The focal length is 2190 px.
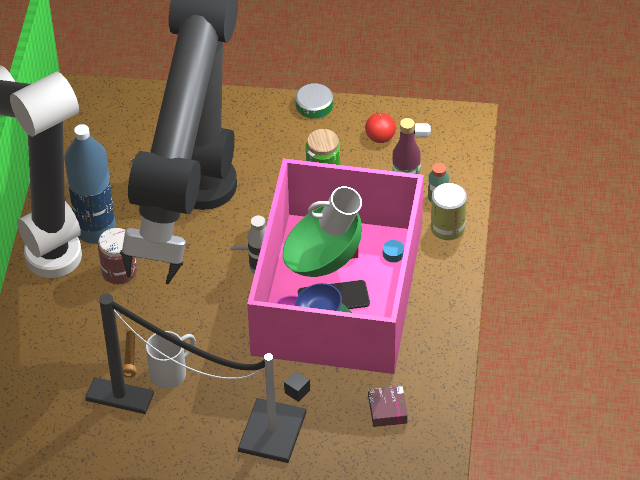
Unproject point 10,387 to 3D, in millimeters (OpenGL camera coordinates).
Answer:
(-631, -301, -4464)

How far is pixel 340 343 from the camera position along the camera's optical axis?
14.516 feet

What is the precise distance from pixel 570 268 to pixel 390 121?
931 mm

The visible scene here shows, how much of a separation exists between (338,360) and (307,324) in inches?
4.85

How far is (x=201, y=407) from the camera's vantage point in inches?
174.19

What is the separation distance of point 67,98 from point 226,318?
0.64m

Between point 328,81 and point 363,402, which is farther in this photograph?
point 328,81

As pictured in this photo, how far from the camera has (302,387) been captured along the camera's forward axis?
440.9cm

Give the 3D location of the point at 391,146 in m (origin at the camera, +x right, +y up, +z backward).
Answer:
(0.160, 0.209, -4.883)

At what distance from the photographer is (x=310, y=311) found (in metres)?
4.36

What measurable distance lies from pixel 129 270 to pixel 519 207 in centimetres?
156.6

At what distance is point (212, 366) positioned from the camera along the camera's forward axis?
4491 millimetres

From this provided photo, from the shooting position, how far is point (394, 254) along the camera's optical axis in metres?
4.65

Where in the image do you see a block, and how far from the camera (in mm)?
(296, 386), 4409 mm

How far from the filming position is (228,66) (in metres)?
6.07

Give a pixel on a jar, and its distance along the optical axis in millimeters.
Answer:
(114, 257), 4567 millimeters

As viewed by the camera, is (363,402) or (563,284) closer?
(363,402)

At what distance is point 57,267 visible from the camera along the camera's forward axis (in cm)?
462.5

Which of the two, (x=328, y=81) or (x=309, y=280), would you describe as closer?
(x=309, y=280)
